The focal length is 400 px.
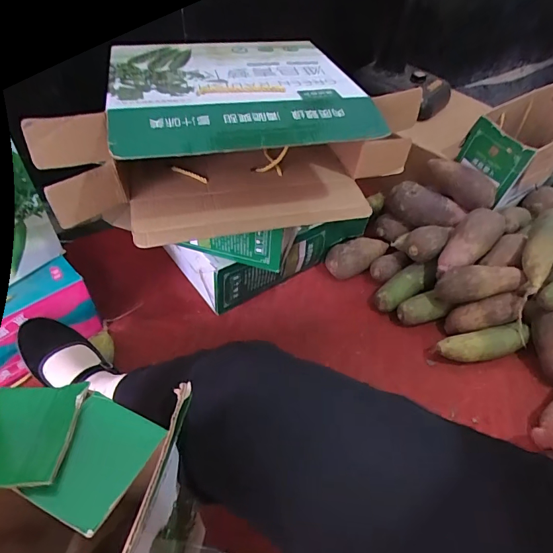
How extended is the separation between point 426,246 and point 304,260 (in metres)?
0.249

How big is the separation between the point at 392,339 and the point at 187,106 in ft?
1.791

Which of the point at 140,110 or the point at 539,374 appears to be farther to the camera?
the point at 539,374

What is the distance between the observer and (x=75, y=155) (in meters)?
0.506

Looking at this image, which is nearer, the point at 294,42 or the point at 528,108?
the point at 294,42

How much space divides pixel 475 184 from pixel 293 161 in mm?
465

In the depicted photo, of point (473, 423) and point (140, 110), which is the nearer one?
point (140, 110)

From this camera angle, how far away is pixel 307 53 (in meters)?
0.699

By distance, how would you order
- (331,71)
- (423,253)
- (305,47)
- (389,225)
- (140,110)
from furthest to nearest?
(389,225) → (423,253) → (305,47) → (331,71) → (140,110)

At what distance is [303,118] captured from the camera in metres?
0.508

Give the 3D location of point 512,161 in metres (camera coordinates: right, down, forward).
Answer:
(0.485, -0.237, 0.825)

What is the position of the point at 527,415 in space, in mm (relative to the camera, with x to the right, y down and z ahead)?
(437, 241, 701)

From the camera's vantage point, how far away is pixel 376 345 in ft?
2.521

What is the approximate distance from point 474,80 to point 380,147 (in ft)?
4.213

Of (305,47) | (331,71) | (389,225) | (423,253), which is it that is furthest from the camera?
(389,225)

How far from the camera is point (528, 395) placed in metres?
0.725

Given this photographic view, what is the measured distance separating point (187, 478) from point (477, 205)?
834 mm

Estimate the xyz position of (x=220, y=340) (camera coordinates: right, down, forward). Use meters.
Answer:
(-0.106, 0.122, 0.763)

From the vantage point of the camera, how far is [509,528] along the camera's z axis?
25.1 centimetres

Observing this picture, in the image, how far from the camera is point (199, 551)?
0.443 meters

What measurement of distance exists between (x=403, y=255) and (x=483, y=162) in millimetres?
265

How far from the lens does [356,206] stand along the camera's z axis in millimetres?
618

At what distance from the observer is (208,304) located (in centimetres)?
80.9
